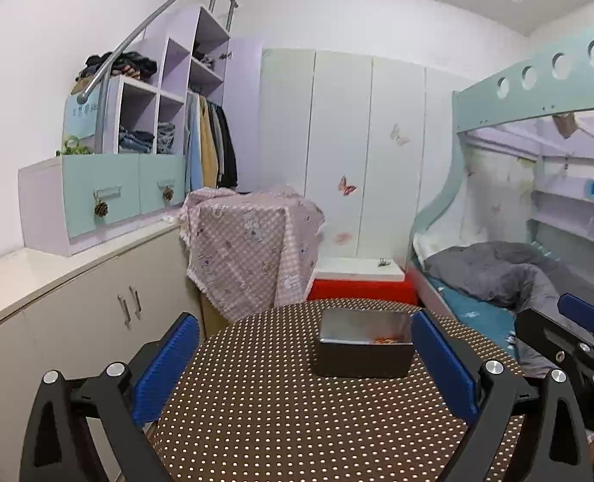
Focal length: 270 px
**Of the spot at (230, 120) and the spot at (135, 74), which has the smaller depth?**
the spot at (135, 74)

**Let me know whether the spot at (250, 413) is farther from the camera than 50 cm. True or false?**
false

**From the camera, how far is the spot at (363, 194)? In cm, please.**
approximately 173.4 cm

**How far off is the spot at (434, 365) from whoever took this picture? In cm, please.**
approximately 8.7 cm

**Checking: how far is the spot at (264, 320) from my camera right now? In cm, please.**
approximately 49.9 cm

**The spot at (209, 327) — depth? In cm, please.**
approximately 128.0 cm

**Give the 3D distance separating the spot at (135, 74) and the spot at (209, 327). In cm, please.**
approximately 123.0 cm

